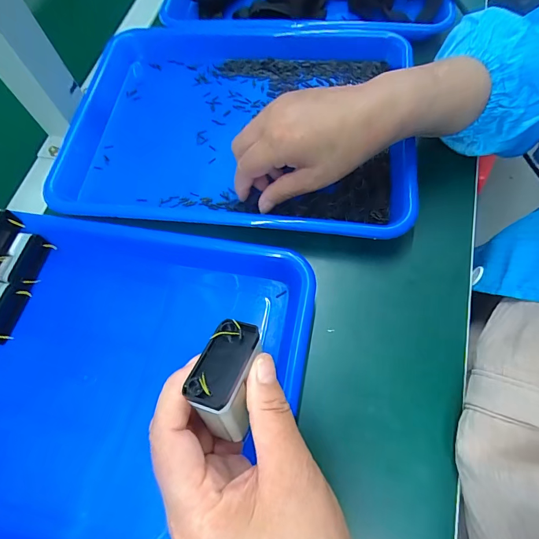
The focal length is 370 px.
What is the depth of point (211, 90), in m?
0.355
